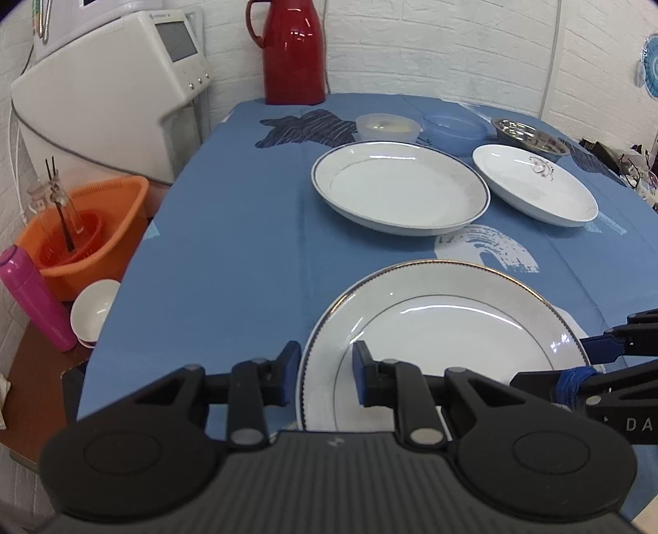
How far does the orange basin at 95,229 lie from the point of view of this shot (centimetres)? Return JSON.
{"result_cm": 50.7}
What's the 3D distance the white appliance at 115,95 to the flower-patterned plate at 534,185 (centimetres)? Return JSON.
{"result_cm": 73.3}
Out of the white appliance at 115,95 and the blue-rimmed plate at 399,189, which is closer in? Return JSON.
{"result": "blue-rimmed plate"}
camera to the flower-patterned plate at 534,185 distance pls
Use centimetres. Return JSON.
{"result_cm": 35.6}
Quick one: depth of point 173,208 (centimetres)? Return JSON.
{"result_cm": 30.5}
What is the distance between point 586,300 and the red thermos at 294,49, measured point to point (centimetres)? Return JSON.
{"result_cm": 65.6}
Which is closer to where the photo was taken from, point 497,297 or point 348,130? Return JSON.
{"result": "point 497,297"}
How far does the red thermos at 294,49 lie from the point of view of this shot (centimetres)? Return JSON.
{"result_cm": 50.9}
